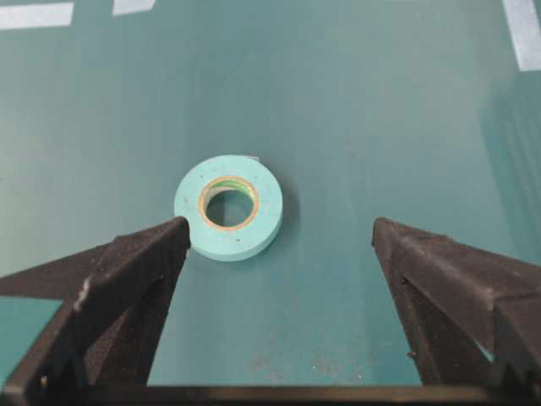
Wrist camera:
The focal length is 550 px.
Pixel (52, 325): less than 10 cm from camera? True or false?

True

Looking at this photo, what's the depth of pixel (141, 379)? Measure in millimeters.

121 mm

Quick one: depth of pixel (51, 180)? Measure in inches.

11.4 in

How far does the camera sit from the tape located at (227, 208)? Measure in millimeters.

279 mm

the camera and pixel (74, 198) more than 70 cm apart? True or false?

False

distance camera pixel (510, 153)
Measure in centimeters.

28.7 cm

